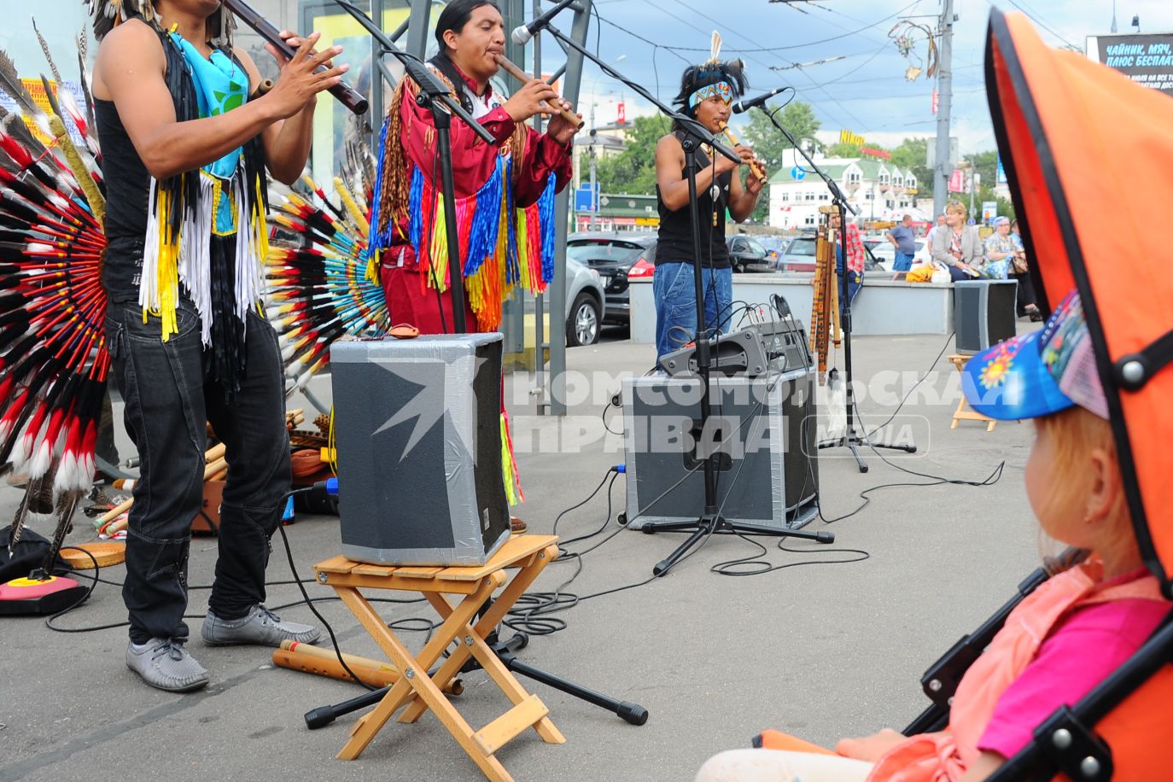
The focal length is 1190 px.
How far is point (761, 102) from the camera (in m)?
5.215
